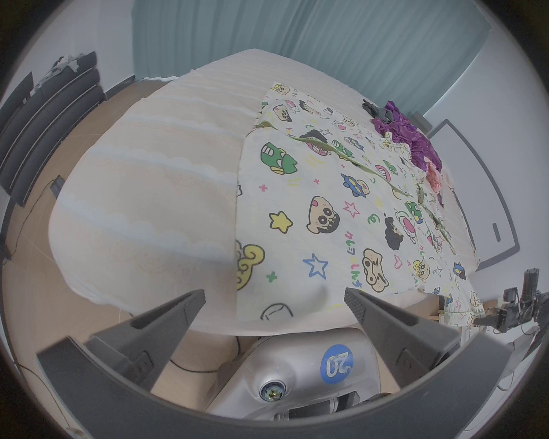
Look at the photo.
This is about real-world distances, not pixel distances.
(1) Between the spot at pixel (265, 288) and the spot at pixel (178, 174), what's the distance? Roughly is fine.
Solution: It's about 133 millimetres.
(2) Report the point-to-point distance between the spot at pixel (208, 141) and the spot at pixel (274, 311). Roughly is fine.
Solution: Somewhere around 196 millimetres.
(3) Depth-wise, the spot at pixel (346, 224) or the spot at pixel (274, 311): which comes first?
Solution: The spot at pixel (274, 311), by the look of it.
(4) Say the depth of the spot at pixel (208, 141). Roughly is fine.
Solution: The depth is 160 millimetres.
